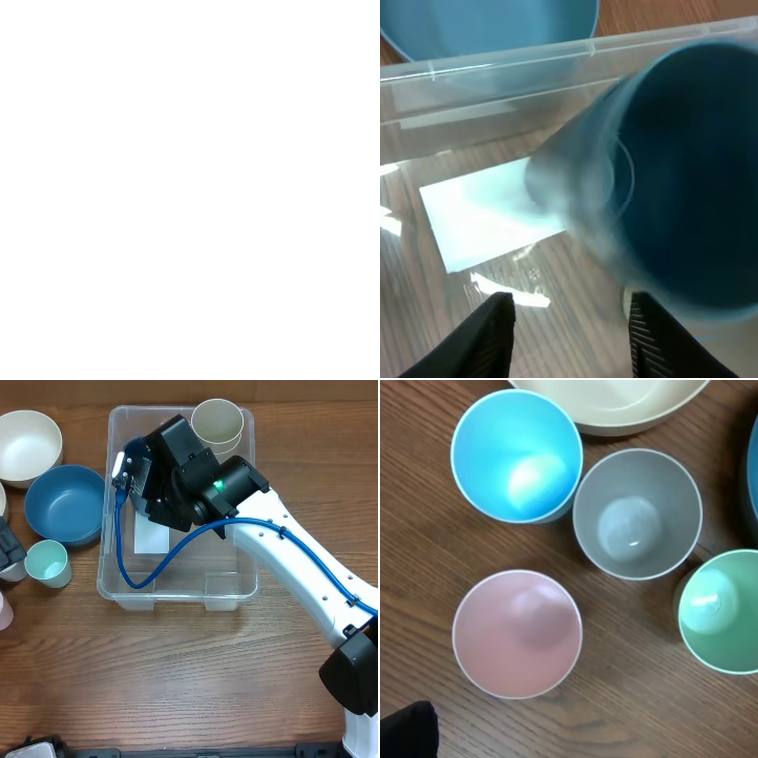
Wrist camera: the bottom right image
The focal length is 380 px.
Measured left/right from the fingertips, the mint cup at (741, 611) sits 9 centimetres to the right.
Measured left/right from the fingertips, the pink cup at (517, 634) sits 8 centimetres to the left.
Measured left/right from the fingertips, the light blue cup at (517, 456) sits 8 centimetres to the left.
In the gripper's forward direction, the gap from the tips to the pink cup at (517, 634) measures 18 centimetres.
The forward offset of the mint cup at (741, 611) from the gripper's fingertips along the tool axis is 19 centimetres.
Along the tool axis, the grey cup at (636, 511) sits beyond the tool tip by 23 centimetres.
